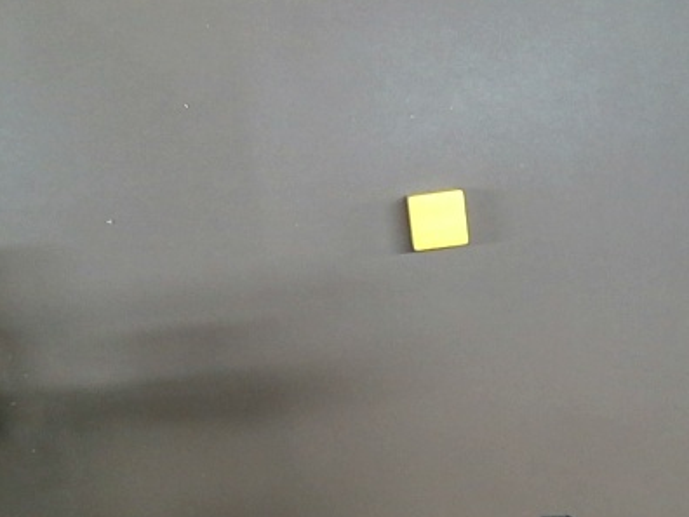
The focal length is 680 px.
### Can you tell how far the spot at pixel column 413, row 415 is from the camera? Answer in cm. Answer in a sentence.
It's roughly 68.5 cm from the lens.

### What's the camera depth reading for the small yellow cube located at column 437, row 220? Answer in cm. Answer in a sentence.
I'd estimate 63.0 cm.

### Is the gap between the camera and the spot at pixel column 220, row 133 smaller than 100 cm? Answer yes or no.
yes

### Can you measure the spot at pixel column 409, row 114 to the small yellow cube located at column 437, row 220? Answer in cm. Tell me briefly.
About 10.6 cm apart.

